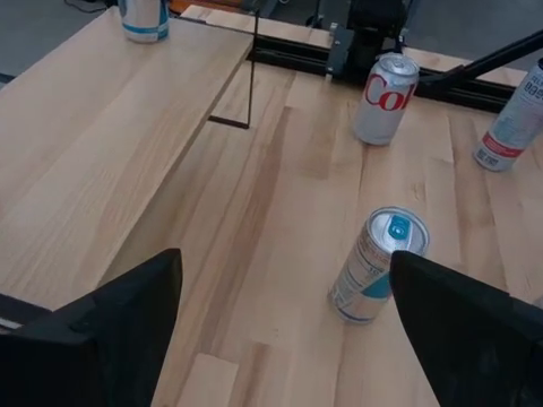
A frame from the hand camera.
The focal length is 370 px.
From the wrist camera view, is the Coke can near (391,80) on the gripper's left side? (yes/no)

no

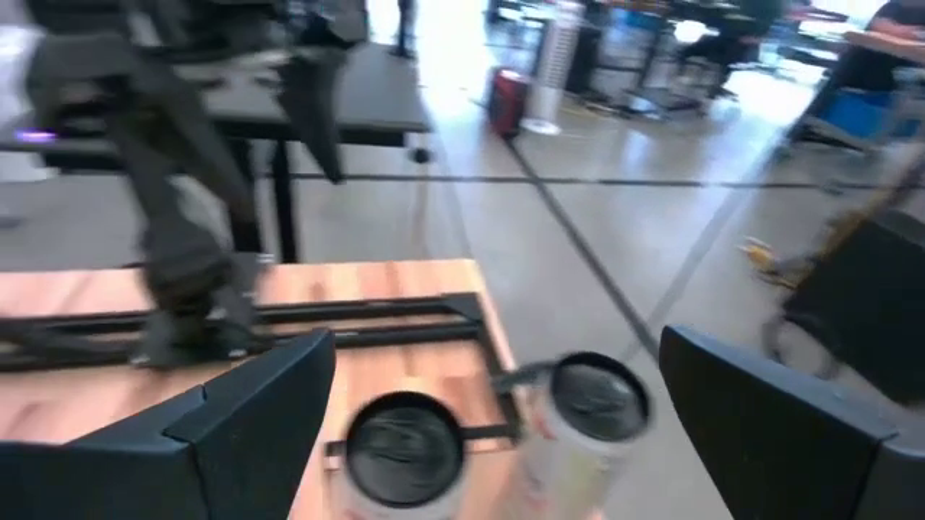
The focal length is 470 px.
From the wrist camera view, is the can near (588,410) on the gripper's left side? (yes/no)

no

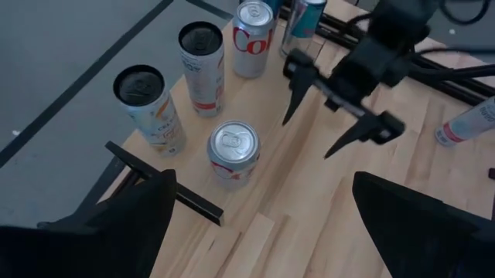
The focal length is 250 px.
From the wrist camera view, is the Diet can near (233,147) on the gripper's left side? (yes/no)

yes

